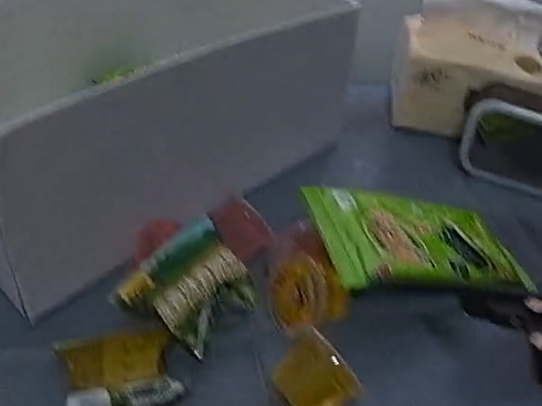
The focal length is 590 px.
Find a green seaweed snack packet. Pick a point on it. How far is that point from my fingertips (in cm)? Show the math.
Where the fingertips would meet: at (300, 403), depth ≈ 13.1 cm
Green seaweed snack packet: at (192, 274), depth ≈ 30.0 cm
Forward = object depth - fingertip depth = 30.0 - 13.1 = 16.9 cm
Right of the fingertips ≈ -5.6 cm
Down from the fingertips ≈ -2.3 cm
Distance = √(forward² + right² + down²) = √(16.9² + (-5.6)² + (-2.3)²) = 18.0 cm
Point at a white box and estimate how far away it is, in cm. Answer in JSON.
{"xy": [44, 166], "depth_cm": 25.8}
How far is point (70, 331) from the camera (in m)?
0.304
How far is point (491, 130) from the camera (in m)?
0.430
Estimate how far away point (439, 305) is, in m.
0.350
